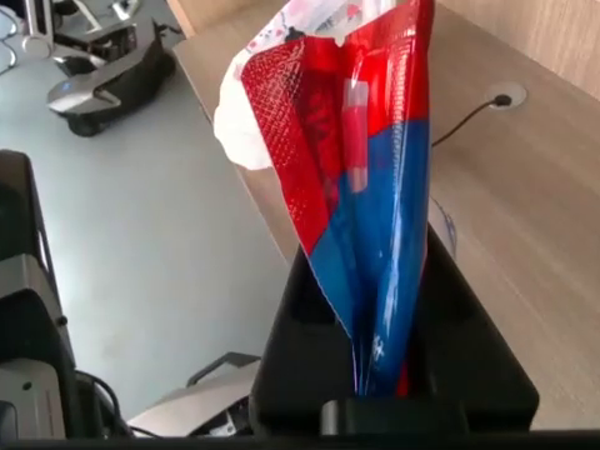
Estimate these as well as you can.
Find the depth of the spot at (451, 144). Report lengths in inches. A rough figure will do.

About 22in.

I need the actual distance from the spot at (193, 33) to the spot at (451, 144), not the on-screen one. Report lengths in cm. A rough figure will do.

About 67cm.

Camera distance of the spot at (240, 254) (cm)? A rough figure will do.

Approximately 143cm.

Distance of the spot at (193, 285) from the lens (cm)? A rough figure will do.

Roughly 141cm from the viewpoint.

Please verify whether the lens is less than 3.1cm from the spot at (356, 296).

no

